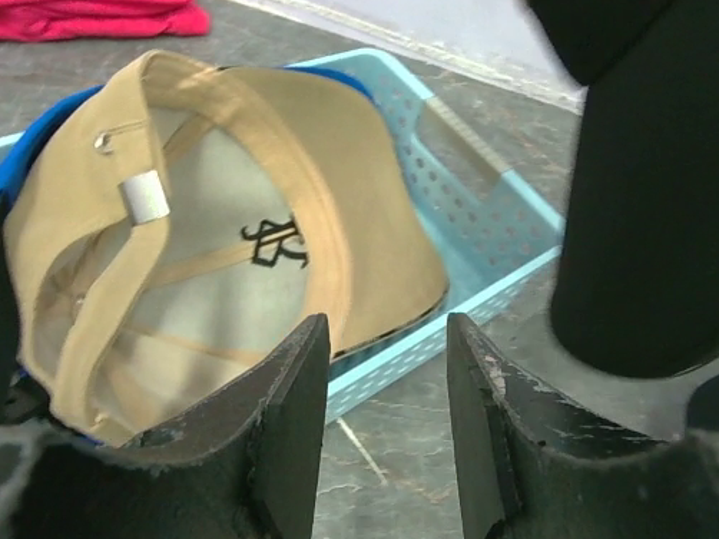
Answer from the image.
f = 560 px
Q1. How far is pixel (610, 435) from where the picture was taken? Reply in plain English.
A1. Pixel (610, 435) has a depth from the camera of 70 millimeters.

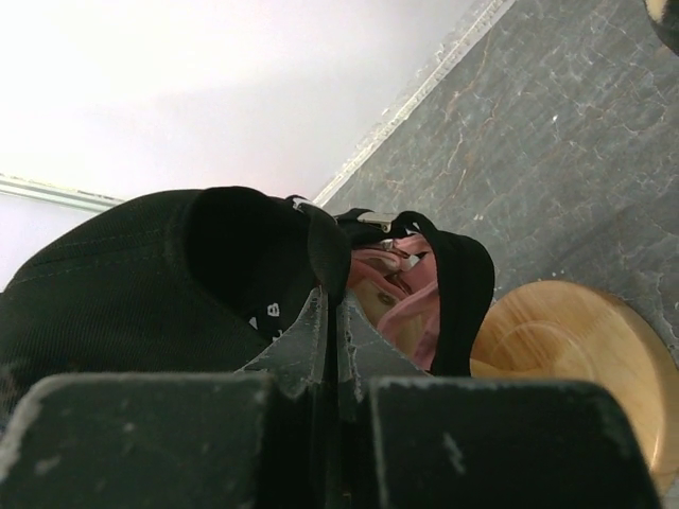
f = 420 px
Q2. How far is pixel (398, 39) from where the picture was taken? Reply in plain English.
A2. Pixel (398, 39) has a depth from the camera of 478 millimeters.

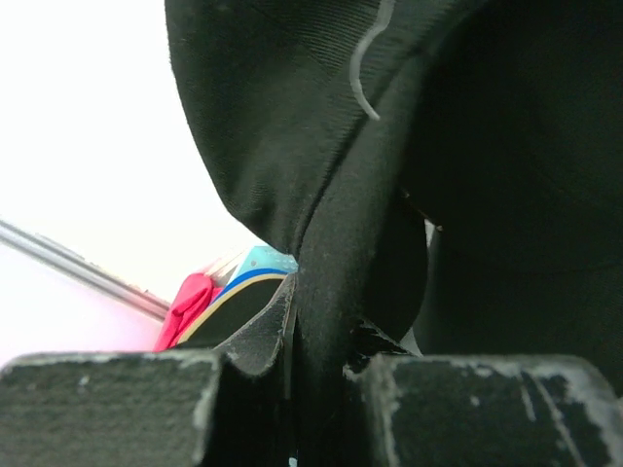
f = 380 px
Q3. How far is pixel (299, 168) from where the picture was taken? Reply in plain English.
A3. Pixel (299, 168) has a depth from the camera of 99 millimeters.

